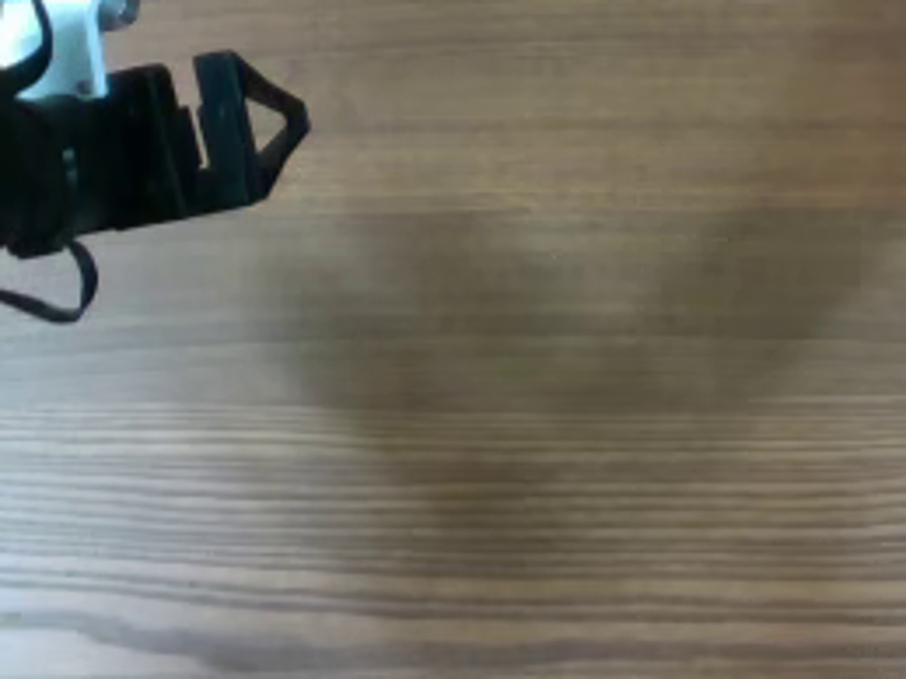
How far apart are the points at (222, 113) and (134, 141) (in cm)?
3.9
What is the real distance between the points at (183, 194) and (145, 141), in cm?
2.7
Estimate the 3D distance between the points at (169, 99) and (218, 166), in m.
0.035
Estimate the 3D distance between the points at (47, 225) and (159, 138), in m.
0.058
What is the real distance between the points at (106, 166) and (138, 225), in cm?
3.1
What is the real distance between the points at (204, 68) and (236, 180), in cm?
5.0
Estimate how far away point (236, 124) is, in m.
0.673
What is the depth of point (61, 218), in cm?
65.5
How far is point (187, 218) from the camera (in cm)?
67.7
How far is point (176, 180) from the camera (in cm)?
66.8
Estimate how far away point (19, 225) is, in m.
0.634
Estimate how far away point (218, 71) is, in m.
0.679
